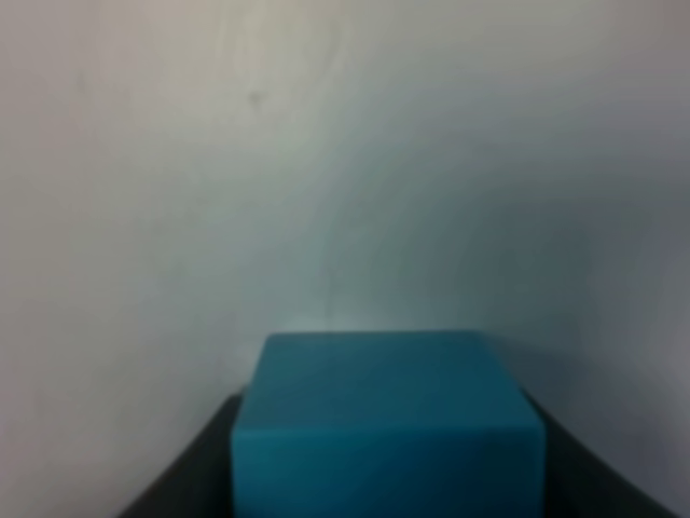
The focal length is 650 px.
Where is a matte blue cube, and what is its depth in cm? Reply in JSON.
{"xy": [360, 425], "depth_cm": 9.3}
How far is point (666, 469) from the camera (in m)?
0.090
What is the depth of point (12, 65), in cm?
11.1
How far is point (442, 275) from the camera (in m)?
0.121
